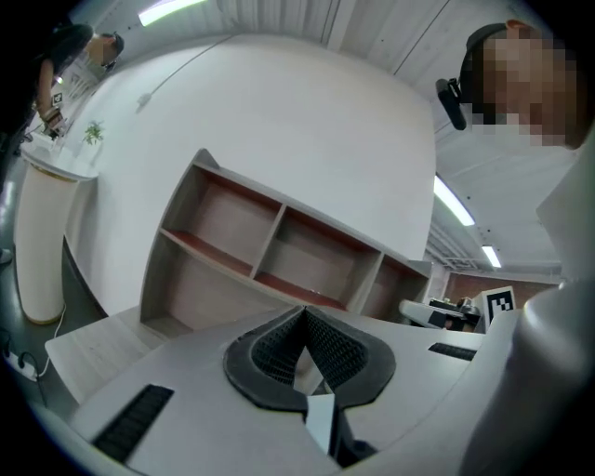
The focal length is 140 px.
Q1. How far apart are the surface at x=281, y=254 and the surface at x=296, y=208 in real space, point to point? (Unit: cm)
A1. 18.5

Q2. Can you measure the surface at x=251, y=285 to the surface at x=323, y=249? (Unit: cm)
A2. 27.9

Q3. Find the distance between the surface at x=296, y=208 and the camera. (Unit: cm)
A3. 35.6

